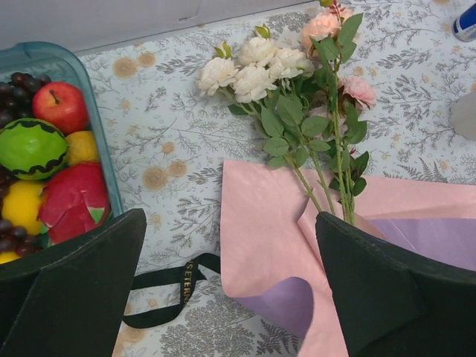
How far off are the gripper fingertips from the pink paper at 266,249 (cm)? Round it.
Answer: 34 centimeters
